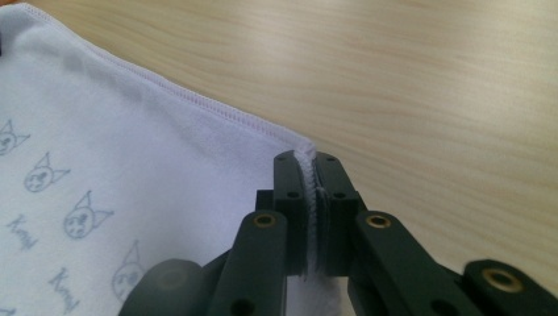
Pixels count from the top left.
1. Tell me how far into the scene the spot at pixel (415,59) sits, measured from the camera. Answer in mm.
~203mm
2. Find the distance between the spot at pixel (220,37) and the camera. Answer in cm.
~24.9cm
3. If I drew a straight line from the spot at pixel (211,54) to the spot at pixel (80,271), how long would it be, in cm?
~17.7cm
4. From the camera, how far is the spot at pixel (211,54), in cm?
~23.7cm
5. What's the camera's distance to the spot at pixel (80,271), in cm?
~13.7cm
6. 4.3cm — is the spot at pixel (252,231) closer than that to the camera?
nope
